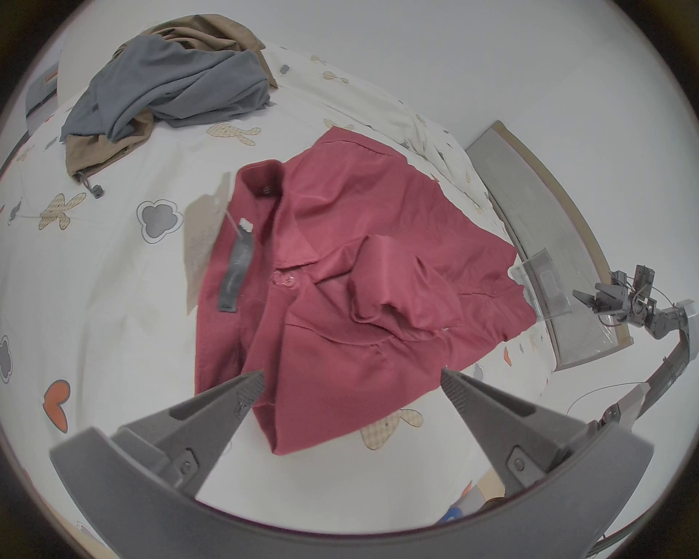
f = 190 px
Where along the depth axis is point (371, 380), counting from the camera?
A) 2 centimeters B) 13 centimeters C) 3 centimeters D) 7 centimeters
B)
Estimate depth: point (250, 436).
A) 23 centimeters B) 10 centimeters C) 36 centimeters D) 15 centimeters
B)
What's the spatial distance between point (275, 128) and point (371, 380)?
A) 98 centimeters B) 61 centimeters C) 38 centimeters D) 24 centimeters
C)
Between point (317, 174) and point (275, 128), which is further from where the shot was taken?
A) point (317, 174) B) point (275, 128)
B)
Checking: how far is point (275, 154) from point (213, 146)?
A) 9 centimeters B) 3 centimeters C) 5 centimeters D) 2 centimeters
A)
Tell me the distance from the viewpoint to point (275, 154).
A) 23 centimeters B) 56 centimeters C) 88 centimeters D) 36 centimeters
A)
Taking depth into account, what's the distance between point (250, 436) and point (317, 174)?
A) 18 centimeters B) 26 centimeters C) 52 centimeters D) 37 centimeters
B)
